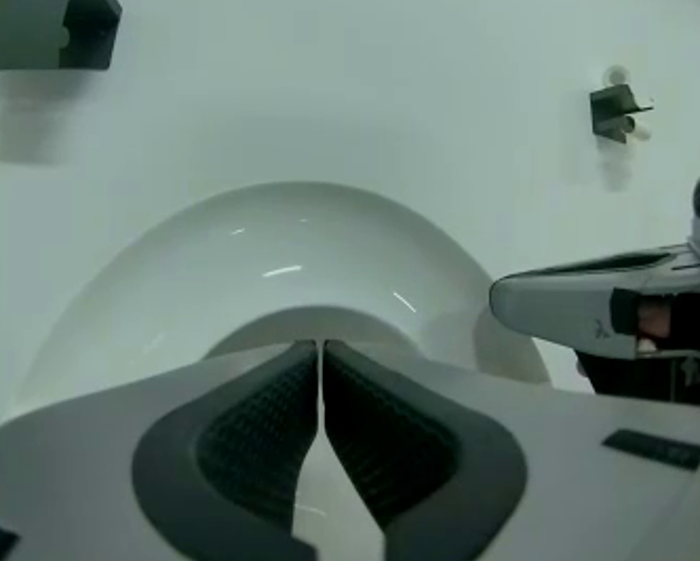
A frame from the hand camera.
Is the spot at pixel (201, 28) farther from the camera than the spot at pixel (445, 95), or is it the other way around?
The spot at pixel (445, 95), it's more distant.
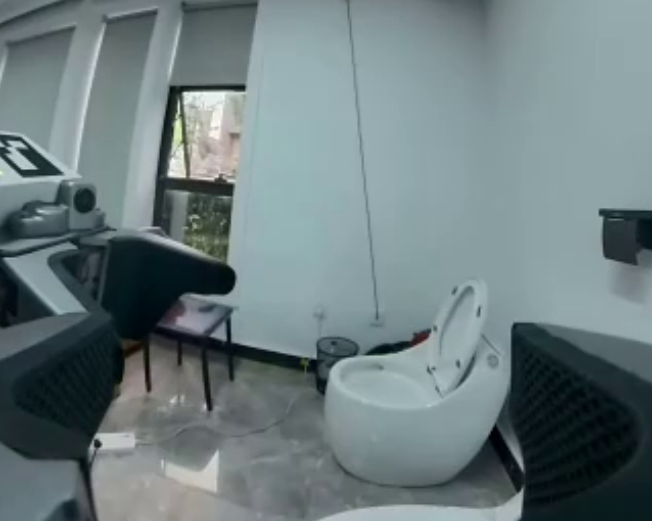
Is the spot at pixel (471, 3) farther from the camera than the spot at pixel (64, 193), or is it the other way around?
The spot at pixel (471, 3), it's more distant.
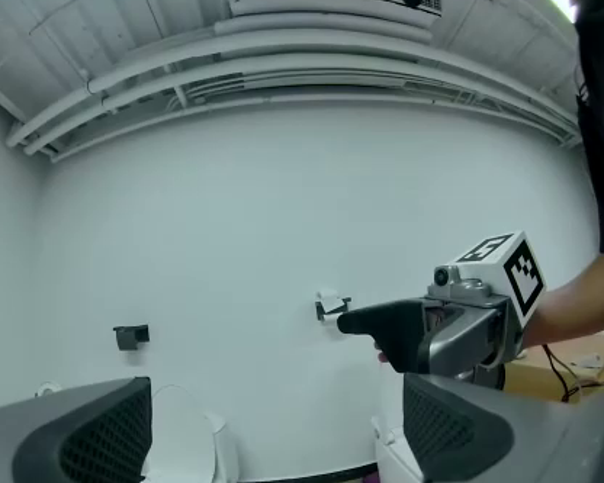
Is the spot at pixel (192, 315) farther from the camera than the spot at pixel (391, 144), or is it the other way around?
The spot at pixel (391, 144), it's more distant.
